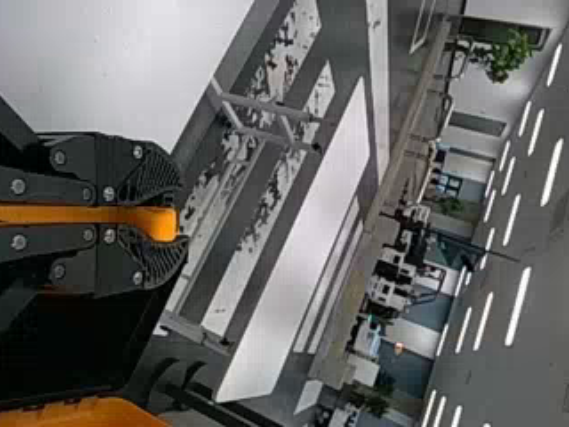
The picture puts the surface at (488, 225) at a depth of 9.2 metres.
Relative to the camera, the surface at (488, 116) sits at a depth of 9.3 metres.
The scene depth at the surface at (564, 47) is 7.6 metres.
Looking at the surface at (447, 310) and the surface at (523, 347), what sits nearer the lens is the surface at (523, 347).
